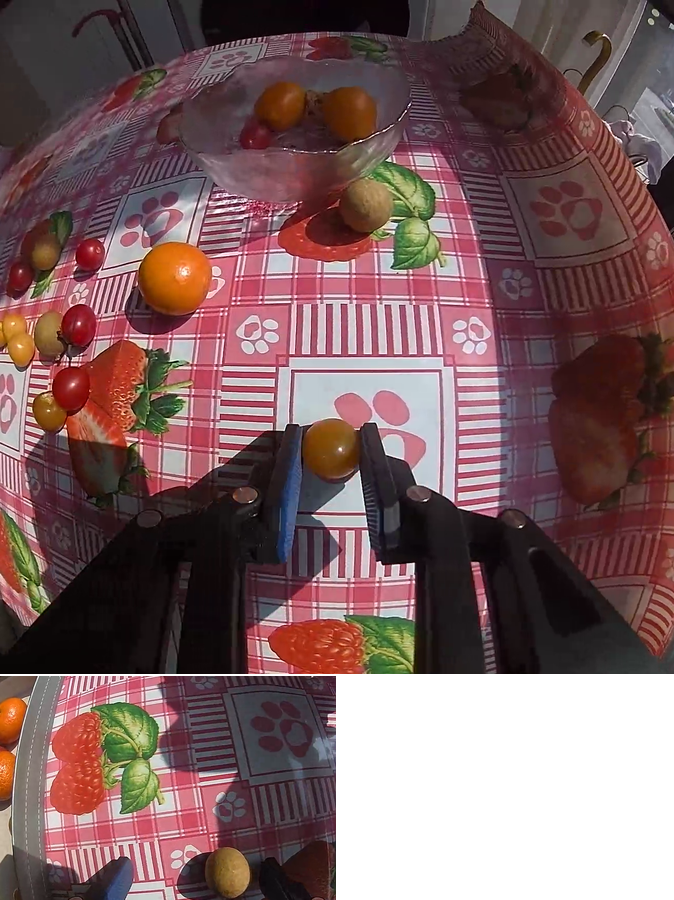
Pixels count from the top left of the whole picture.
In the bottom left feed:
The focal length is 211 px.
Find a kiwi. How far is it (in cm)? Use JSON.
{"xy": [228, 872], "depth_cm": 10.1}
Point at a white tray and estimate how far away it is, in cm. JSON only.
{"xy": [25, 789], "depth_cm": 10.1}
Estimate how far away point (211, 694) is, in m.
0.136
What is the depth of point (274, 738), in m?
0.131
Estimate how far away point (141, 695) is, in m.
0.136
